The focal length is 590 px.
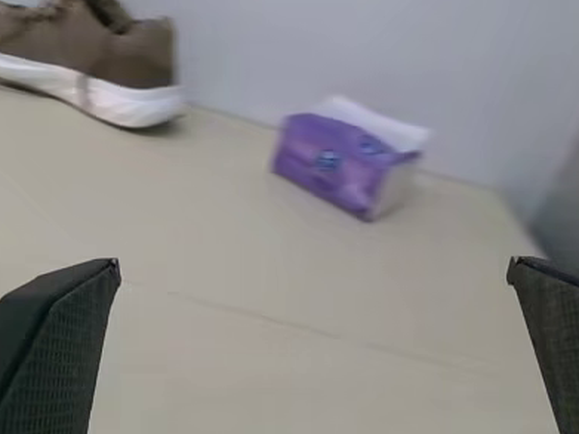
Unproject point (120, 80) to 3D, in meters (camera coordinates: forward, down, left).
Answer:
(0.569, -0.134, 0.167)

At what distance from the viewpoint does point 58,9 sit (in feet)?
1.810

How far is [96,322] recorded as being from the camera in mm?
92

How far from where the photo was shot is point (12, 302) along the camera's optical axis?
7.5cm

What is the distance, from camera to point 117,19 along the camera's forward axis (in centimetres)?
58.1

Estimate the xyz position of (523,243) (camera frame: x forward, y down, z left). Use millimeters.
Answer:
(664, 30, -259)

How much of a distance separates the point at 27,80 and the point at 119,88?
101mm

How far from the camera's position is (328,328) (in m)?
0.399

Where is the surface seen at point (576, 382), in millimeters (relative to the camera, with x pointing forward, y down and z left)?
(85, 24, -41)

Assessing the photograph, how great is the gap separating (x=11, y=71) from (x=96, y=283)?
0.569 meters

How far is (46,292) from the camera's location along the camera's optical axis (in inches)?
3.05

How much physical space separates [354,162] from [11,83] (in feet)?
1.191

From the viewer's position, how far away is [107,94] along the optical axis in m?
0.570

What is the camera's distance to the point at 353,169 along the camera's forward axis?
563mm

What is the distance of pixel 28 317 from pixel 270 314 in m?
0.326

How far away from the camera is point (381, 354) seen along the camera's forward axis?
0.390 meters
